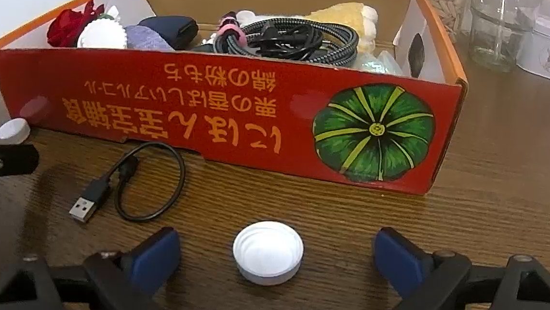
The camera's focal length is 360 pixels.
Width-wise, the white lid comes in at 3.0 centimetres.
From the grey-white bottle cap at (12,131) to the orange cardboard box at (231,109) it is 18.5 centimetres.
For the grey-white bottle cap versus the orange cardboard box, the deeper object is the grey-white bottle cap.
